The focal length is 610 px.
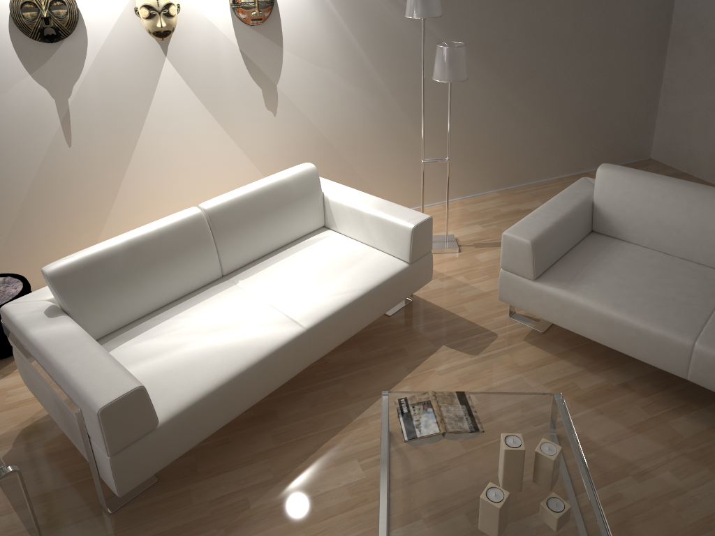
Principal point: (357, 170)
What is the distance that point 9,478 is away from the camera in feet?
7.88

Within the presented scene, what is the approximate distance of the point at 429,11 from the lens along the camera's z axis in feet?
10.8

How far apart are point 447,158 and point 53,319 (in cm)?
228

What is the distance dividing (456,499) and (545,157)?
128 inches

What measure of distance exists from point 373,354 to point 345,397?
31 cm

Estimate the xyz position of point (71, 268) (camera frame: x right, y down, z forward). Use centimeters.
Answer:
(-116, 40, 247)

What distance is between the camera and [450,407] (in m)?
2.26

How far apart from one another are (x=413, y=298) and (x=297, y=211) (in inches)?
32.5

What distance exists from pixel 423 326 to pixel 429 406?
0.93 m

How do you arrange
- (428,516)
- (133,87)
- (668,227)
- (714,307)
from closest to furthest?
(428,516) → (714,307) → (668,227) → (133,87)

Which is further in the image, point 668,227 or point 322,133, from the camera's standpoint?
point 322,133

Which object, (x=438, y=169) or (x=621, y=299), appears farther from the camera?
(x=438, y=169)

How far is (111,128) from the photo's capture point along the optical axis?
11.4 feet

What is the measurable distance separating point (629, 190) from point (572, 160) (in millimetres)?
1834

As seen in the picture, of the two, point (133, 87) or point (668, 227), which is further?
point (133, 87)

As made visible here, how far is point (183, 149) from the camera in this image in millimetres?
3679

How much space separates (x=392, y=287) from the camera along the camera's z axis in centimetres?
297

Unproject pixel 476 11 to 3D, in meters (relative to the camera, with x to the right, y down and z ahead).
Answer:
(0.80, -1.07, 4.10)

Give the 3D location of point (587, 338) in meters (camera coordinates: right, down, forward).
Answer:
(1.15, 0.84, 3.06)

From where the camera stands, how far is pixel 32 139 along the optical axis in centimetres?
335

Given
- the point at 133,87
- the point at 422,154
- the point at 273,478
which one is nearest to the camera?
the point at 273,478

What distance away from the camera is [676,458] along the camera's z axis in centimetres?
237

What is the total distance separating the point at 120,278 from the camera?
259cm
